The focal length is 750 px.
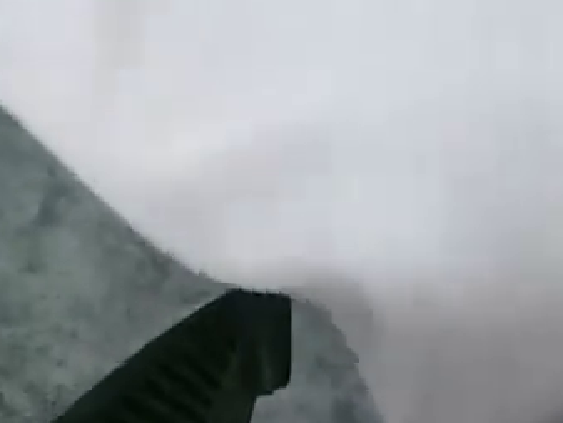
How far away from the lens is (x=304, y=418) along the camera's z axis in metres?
0.15

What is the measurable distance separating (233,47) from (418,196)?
0.120 ft

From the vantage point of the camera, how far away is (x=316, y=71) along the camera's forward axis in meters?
0.11

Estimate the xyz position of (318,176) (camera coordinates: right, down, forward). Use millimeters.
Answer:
(6, -6, 119)

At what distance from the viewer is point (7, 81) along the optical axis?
0.12m

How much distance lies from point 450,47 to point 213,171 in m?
0.04

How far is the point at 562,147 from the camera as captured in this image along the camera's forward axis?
4.17 inches

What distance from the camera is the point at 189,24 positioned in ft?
0.36

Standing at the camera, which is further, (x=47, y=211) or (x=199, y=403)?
(x=47, y=211)

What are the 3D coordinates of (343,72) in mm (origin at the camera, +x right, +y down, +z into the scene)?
(9, -20, 108)

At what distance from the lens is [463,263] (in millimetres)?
122

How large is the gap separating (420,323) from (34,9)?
0.08 meters

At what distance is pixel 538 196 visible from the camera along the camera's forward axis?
112 mm

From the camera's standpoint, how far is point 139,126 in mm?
122

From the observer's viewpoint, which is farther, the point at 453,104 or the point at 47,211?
the point at 47,211

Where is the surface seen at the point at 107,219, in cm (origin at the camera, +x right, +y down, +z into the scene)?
(-3.0, 0.1, 13.4)

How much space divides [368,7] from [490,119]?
0.02m

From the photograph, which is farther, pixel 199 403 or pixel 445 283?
pixel 445 283

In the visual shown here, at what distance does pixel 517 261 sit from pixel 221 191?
1.95 inches

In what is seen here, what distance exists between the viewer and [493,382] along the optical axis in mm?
134

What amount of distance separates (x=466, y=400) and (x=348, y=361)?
0.075 feet
